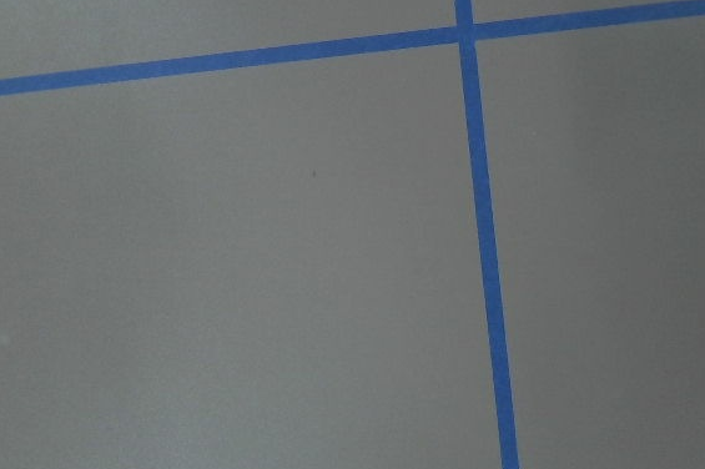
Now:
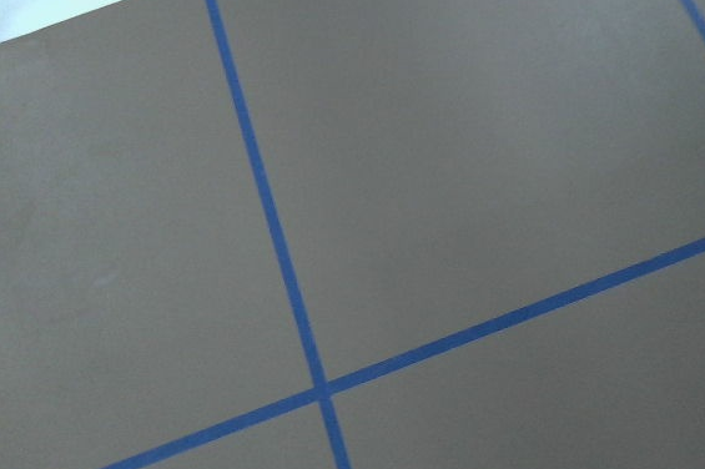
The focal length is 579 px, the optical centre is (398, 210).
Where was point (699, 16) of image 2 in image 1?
out of view
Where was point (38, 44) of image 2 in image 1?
out of view
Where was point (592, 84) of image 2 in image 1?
out of view
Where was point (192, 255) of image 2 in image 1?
out of view
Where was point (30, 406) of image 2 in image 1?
out of view
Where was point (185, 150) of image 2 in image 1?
out of view
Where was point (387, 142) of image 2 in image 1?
out of view
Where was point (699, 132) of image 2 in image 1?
out of view
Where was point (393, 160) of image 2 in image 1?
out of view
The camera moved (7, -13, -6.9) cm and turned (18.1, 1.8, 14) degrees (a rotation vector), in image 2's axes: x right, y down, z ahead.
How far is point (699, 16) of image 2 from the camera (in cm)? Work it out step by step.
In image 1: out of view, so can't triangulate
Depth by eye ≈ 50.8 cm
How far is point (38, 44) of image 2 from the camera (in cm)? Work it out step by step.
In image 1: out of view, so can't triangulate
Depth by eye ≈ 52.8 cm
